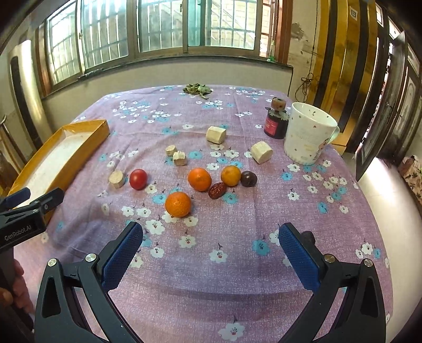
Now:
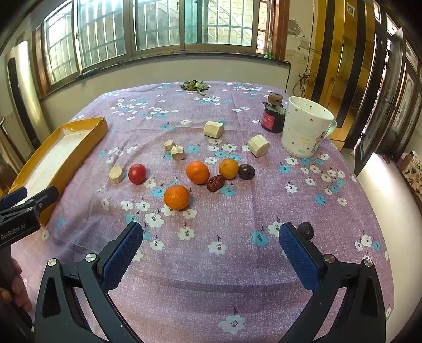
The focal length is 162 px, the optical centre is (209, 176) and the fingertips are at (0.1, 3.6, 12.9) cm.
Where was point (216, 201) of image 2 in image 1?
[218, 209]
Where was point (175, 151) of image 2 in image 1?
[177, 156]
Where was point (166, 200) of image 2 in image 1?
[167, 207]
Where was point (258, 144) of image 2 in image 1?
[261, 150]
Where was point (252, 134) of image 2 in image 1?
[254, 140]
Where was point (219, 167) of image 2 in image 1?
[221, 174]
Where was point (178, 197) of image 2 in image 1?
[179, 204]
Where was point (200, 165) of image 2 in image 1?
[202, 172]
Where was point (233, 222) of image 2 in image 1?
[235, 230]
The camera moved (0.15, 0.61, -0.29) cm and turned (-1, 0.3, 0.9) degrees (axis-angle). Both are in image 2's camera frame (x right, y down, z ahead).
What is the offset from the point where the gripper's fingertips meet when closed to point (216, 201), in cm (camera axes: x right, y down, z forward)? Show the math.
In image 1: (218, 209)
Lens distortion: small
Corrected for the turn = (218, 209) rotated by (1, -0.3, -0.9) degrees = (218, 206)
Parallax in y = 206 - 201 = 5 px, too small to triangulate
Depth by eye ≈ 22.8 cm
Right of the camera = (x - centre x) * depth / focal length = (216 - 209) * 22.8 / 162 = 1.0 cm
Down from the camera = (y - centre y) * depth / focal length = (201 - 176) * 22.8 / 162 = 3.5 cm
From the fingertips = (right, down, depth) - fingertips = (1.0, 3.5, 22.8) - (0.1, 3.6, 12.9) = (0.9, -0.1, 9.9) cm
Between the fingers? no
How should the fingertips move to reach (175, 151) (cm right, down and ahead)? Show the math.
In image 1: (177, 156)
Lens distortion: small
Corrected for the turn = (177, 156) rotated by (1, -0.3, -0.9) degrees = (176, 154)
Parallax in y = 154 - 151 = 3 px, too small to triangulate
Depth by eye ≈ 27.1 cm
Right of the camera ≈ -5.8 cm
Down from the camera ≈ -4.3 cm
From the fingertips = (right, down, depth) - fingertips = (-5.8, -4.3, 27.1) - (0.1, 3.6, 12.9) = (-5.9, -7.9, 14.2) cm
Between the fingers? no
